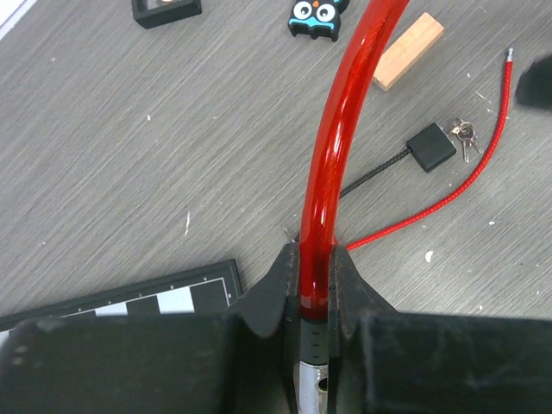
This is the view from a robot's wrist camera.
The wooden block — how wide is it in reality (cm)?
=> 2.7 centimeters
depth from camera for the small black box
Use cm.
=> 32.7 centimeters
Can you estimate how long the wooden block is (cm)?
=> 7.7 centimeters
